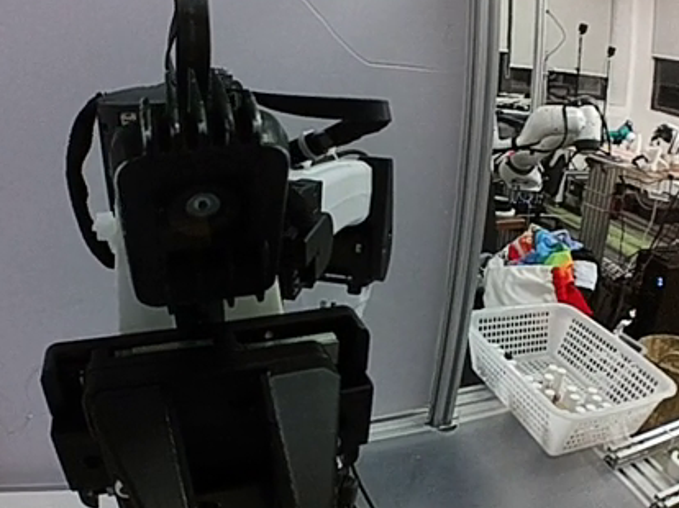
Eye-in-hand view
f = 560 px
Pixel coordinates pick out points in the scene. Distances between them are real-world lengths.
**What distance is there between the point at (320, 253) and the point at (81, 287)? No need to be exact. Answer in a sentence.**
The point at (81, 287) lies at a distance from the point at (320, 253) of about 438 mm.

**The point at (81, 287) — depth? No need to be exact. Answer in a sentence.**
The estimated depth of the point at (81, 287) from the camera is 614 mm.

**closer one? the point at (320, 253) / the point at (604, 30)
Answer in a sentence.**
Of the two, the point at (320, 253) and the point at (604, 30), the one nearest the camera is the point at (320, 253).

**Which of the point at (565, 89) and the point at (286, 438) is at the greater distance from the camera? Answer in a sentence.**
Comparing how far the point at (565, 89) and the point at (286, 438) are from the camera, the farther is the point at (565, 89).

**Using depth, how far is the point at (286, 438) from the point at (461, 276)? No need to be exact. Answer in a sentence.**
The distance from the point at (286, 438) to the point at (461, 276) is 649 mm.

